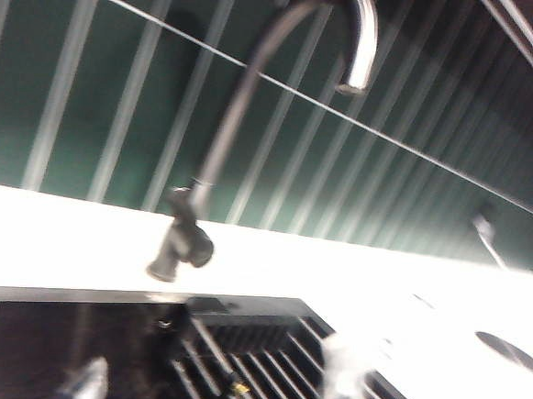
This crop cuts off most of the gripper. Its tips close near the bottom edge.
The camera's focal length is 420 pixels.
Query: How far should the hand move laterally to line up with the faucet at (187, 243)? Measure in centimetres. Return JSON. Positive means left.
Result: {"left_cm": 6.3}
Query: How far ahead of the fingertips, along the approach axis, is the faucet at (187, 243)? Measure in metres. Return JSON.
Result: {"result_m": 0.340}
